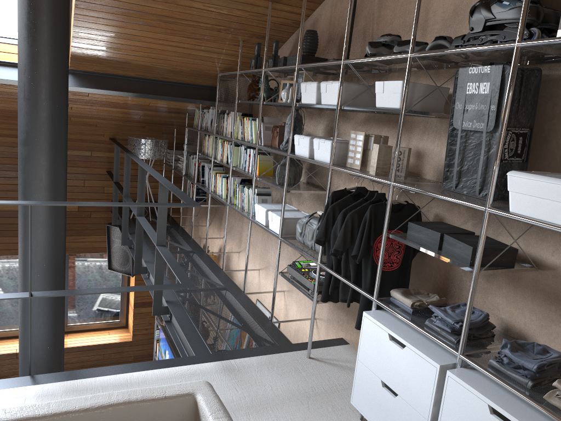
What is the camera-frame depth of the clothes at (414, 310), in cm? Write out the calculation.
Edges: (390, 301), (433, 312)
Real size across the line of sight ≈ 21.2 cm
Apparent size = √((433 − 390)² + (312 − 301)²) = 44 px
Focal length ≈ 490 px
Depth = focal length × real size ÷ apparent size = 490 × 21.2 ÷ 44 = 236.1 cm
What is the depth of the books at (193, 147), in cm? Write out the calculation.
Edges: (186, 147), (201, 148)
Real size across the line of sight ≈ 18.2 cm
Apparent size = √((201 − 186)² + (148 − 147)²) = 15 px
Depth = focal length × real size ÷ apparent size = 490 × 18.2 ÷ 15 = 594.5 cm
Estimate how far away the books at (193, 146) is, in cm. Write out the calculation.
Edges: (186, 145), (201, 146)
Real size across the line of sight ≈ 18.5 cm
Apparent size = √((201 − 186)² + (146 − 145)²) = 15 px
Depth = focal length × real size ÷ apparent size = 490 × 18.5 ÷ 15 = 604.3 cm
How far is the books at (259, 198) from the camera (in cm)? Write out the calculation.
Edges: (270, 188), (248, 211)
Real size across the line of sight ≈ 27.0 cm
Apparent size = √((270 − 248)² + (211 − 188)²) = 32 px
Depth = focal length × real size ÷ apparent size = 490 × 27.0 ÷ 32 = 413.4 cm
